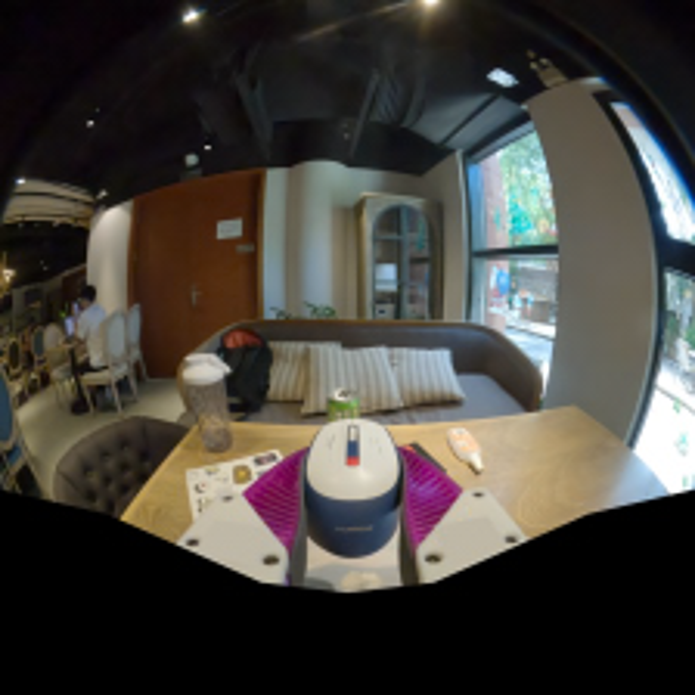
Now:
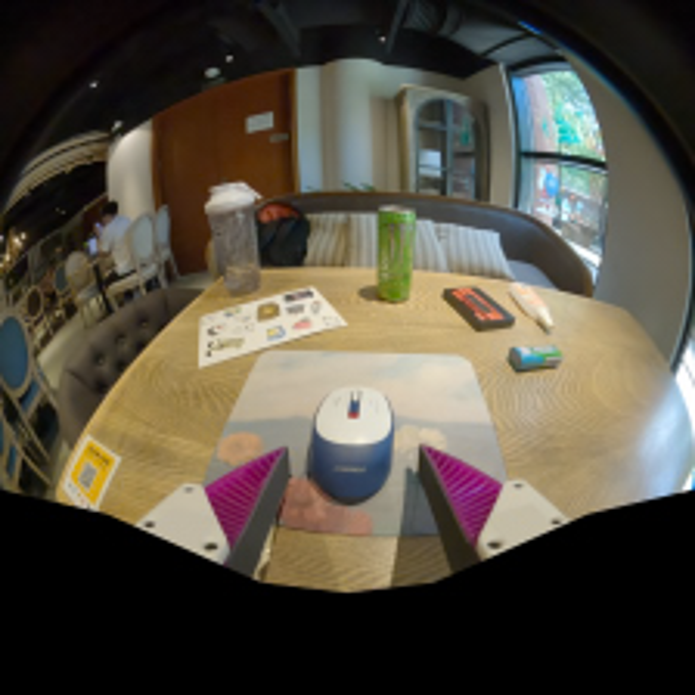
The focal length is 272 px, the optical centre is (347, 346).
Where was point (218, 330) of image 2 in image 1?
[203, 488]
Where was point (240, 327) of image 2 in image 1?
[221, 488]
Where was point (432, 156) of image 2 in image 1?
[388, 270]
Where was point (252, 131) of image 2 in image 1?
[222, 238]
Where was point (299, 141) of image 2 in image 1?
[264, 254]
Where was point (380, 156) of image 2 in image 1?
[339, 272]
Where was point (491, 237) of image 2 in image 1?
[442, 355]
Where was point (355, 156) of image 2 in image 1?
[316, 273]
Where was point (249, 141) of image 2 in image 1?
[218, 248]
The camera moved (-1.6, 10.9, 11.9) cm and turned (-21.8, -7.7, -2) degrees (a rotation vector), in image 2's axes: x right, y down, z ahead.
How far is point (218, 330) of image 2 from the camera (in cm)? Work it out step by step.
Match in image 1: (203, 488)
Lens distortion: too large to triangulate
Estimated depth ≈ 39.8 cm
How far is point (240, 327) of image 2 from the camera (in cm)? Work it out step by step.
Match in image 1: (221, 488)
Lens distortion: too large to triangulate
Estimated depth ≈ 40.1 cm
